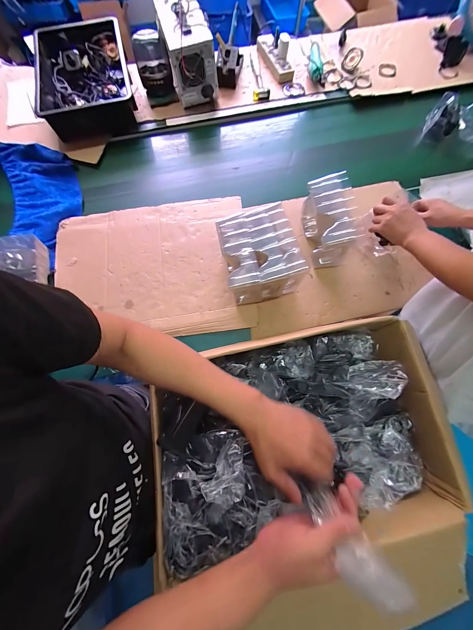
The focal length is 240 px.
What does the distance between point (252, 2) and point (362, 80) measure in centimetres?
119.4

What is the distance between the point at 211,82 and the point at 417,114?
0.617m

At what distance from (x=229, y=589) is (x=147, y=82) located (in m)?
1.126

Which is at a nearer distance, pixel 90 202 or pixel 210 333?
pixel 210 333

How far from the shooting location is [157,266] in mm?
639

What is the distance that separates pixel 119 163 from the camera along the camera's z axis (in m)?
0.722

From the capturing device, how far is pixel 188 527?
1.255ft

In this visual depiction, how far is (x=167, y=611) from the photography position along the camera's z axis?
25.8 cm

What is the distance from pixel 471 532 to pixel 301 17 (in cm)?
233.1

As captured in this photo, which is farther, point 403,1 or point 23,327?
point 403,1

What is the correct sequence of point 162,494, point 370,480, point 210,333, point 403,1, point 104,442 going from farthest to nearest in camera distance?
1. point 403,1
2. point 210,333
3. point 370,480
4. point 162,494
5. point 104,442

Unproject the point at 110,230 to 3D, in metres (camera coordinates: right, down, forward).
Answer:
(-0.342, -0.229, 0.655)

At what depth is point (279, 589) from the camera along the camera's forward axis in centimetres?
25.6

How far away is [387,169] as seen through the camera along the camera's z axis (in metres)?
0.747

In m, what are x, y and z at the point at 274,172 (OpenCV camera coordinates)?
(0.114, -0.431, 0.730)

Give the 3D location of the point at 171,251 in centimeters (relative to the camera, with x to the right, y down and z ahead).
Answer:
(-17.2, -17.1, 64.6)

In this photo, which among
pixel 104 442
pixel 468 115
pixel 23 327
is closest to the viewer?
pixel 23 327

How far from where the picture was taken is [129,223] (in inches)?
26.12

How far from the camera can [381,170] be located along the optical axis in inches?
29.46

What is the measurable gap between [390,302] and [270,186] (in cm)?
47.3

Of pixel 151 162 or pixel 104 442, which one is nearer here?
pixel 104 442

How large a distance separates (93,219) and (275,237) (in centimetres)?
50.7

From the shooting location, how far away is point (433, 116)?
689 mm
